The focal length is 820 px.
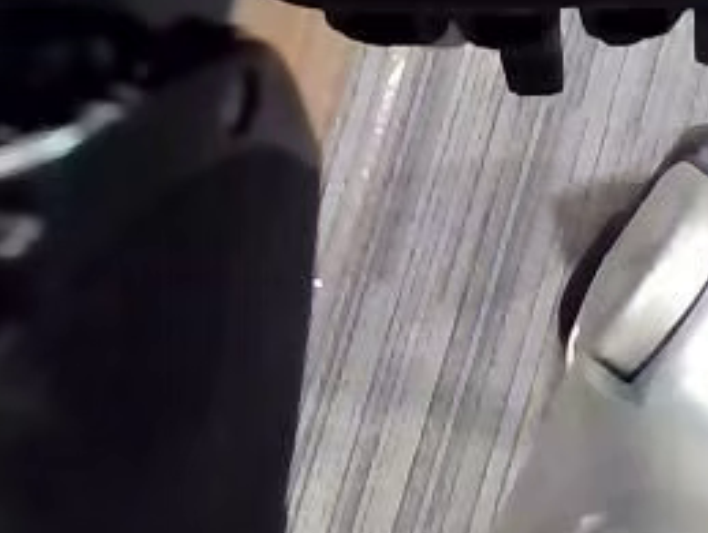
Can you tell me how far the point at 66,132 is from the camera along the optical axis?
5.1cm

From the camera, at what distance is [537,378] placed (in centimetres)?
62.7

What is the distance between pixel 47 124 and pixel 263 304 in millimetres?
22

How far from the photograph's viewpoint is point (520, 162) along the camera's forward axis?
0.626 meters

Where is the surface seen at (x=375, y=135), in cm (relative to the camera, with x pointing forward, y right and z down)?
(66.5, 1.7, -10.5)

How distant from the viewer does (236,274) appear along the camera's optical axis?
0.063 meters

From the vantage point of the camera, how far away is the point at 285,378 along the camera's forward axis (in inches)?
2.94

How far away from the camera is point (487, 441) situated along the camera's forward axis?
64.1 centimetres

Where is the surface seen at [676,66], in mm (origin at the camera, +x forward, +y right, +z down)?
(583, 242, -150)

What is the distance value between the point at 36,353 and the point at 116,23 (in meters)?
0.021

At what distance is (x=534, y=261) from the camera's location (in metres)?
0.626

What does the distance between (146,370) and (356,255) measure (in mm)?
617

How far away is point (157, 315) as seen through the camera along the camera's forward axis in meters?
0.056

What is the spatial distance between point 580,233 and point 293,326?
56.8cm

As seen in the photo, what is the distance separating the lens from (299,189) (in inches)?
2.88

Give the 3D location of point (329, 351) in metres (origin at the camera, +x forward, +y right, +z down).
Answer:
(0.683, -0.018, 0.068)
